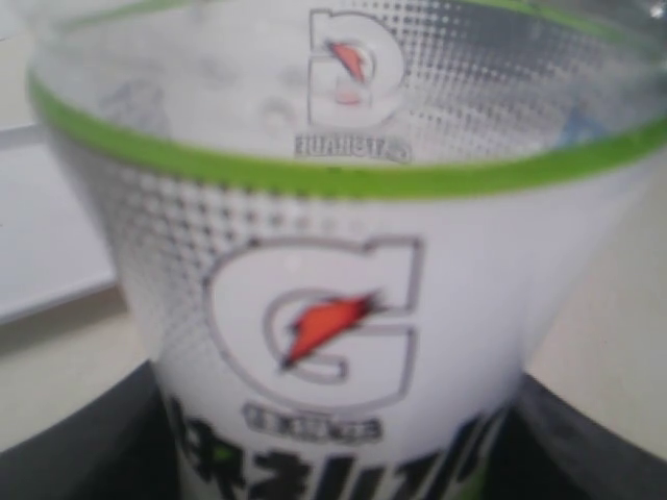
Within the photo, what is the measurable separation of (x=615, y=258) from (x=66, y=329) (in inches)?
10.02

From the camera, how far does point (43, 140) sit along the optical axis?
0.34 m

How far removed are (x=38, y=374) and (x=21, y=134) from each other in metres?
0.22

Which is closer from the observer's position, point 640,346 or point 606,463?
point 606,463

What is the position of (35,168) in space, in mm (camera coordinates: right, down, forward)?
(-179, -35, 314)

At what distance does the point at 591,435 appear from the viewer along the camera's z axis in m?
0.08

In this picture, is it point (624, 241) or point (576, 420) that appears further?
point (624, 241)

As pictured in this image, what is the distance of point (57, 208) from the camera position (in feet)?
0.91

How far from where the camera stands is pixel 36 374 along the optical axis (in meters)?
0.19

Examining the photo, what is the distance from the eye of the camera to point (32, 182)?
0.980 feet

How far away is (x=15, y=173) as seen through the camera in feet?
1.01

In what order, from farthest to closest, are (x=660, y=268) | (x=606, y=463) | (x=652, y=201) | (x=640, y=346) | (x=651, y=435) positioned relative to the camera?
1. (x=652, y=201)
2. (x=660, y=268)
3. (x=640, y=346)
4. (x=651, y=435)
5. (x=606, y=463)

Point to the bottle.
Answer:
(334,261)

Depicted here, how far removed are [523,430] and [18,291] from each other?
0.22 metres

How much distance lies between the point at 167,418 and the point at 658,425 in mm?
173

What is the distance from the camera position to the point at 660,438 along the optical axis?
0.17m

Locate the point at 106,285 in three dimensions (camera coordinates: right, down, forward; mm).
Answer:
(-99, 26, 227)

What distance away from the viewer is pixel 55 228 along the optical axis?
26.3 centimetres
